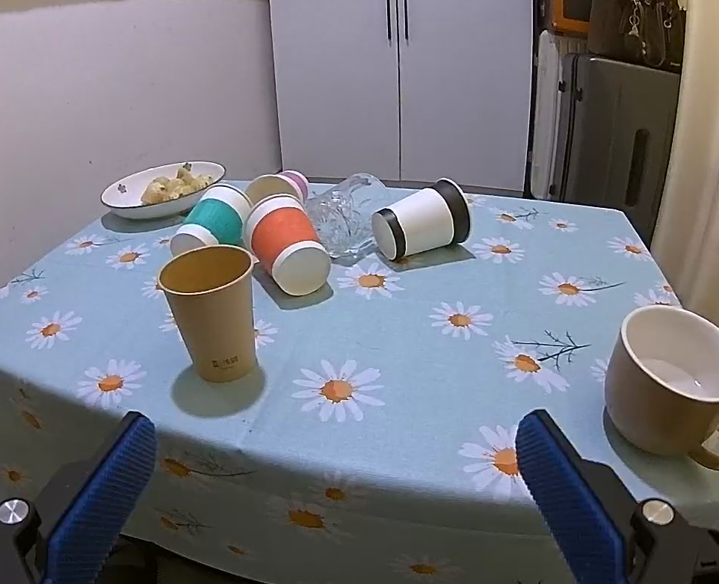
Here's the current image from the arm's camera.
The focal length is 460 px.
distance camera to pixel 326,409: 31 cm
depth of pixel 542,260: 49 cm
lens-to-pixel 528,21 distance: 136 cm
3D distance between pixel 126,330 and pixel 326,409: 22 cm
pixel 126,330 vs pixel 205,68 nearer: Pixel 126,330
